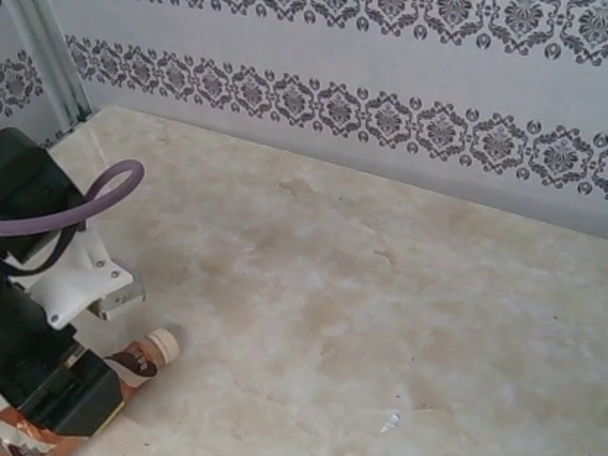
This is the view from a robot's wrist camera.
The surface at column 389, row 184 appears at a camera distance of 68 centimetres.
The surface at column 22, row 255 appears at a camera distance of 35 centimetres.
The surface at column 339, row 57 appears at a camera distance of 63 centimetres.
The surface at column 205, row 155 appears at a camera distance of 75 centimetres.
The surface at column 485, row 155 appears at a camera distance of 62 centimetres.
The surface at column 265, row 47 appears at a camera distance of 67 centimetres.
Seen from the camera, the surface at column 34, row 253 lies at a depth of 35 centimetres.
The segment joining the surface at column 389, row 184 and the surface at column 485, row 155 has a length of 11 centimetres.
